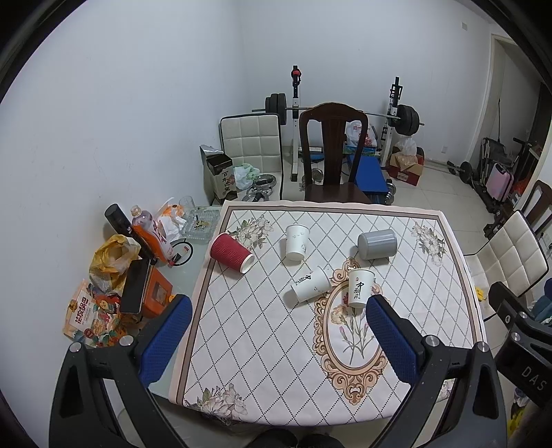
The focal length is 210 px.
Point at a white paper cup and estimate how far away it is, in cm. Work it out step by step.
Location: (313, 285)
Edges: (295, 293), (327, 276)
Size in the image = sqrt((327 - 295)**2 + (293 - 276)**2) = 36 px
True size ~ 8.8 cm
Depth = focal length * true size / size in the image = 210 * 8.8 / 36 = 51.3 cm
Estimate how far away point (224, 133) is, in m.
1.283
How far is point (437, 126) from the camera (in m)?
1.808
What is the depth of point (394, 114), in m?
1.627
